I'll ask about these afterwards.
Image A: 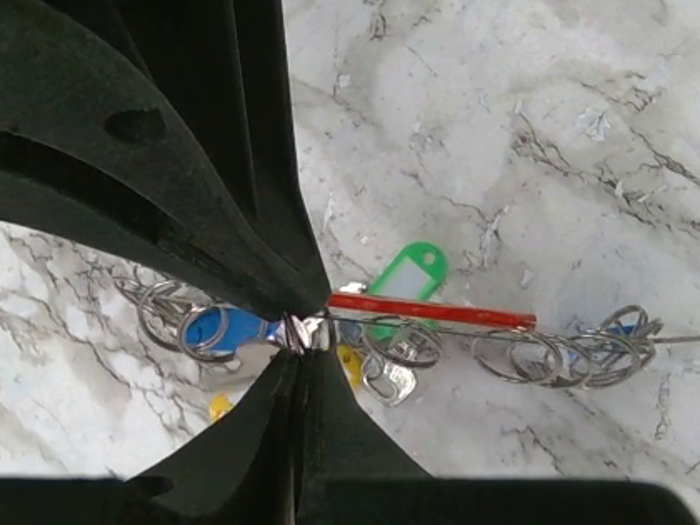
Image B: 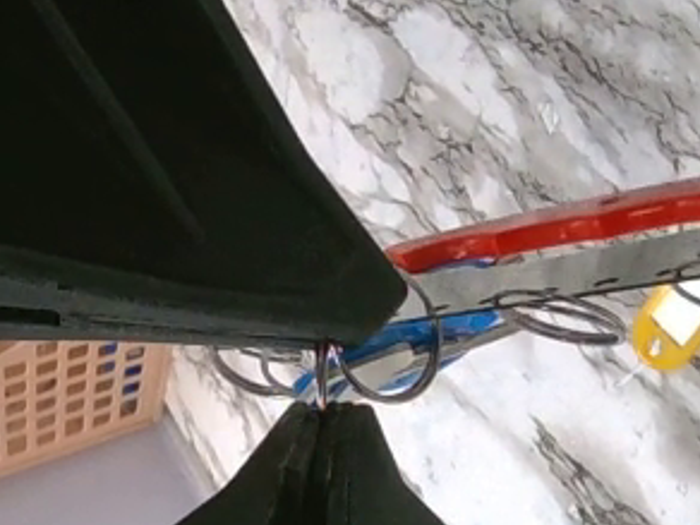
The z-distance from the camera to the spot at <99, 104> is 12 centimetres.
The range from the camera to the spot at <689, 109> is 27 centimetres.
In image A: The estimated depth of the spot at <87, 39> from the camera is 7 centimetres.
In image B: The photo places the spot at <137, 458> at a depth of 71 centimetres.
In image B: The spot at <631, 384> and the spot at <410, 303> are 18 centimetres apart.
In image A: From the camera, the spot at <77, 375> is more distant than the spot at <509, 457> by 8 centimetres.
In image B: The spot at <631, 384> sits 31 centimetres from the camera.
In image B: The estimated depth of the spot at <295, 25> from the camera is 43 centimetres.
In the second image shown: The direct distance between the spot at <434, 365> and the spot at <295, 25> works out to 30 centimetres.
